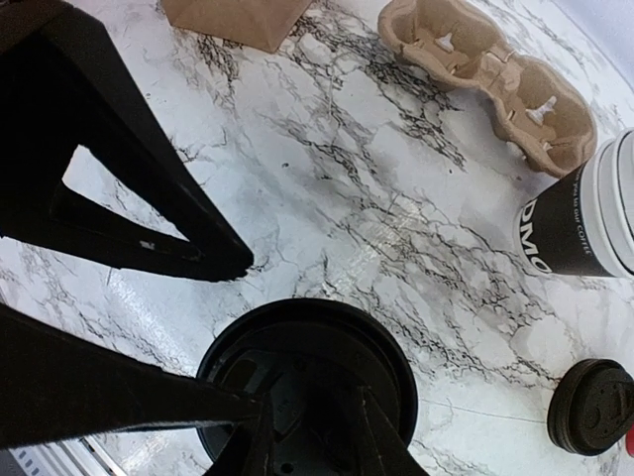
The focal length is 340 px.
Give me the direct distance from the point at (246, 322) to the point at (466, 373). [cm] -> 19.6
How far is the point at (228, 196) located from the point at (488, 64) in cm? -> 23.3
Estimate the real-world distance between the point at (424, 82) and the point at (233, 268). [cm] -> 25.3
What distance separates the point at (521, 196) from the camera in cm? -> 25.3
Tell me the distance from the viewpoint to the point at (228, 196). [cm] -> 25.0
